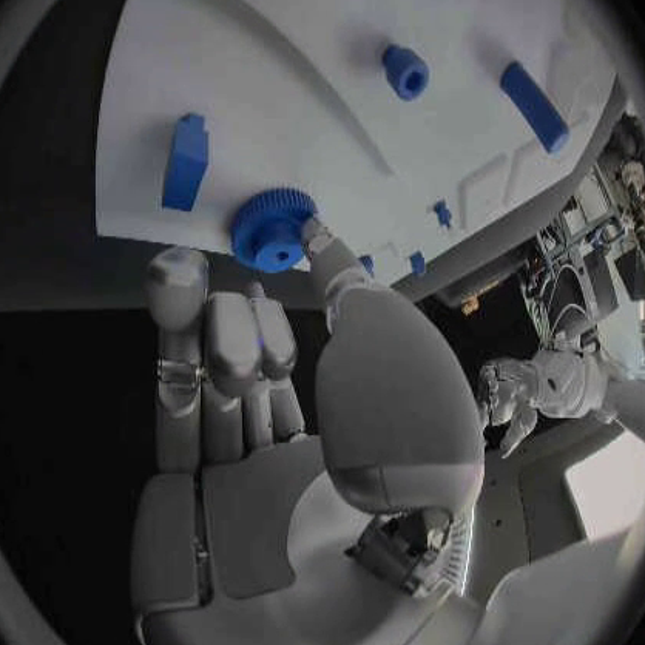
Pixel 247,162 and pixel 292,236: how much farther off is the second one? A rough figure will do. 3 cm
Pixel 426,121 and pixel 212,227: how much farther off is the second one? A rough figure will do. 3 cm
Pixel 388,110 and pixel 189,238: how much farther off is the second one? A rough figure will do. 3 cm
what depth is pixel 310,148 at
A rough figure will do. 9 cm
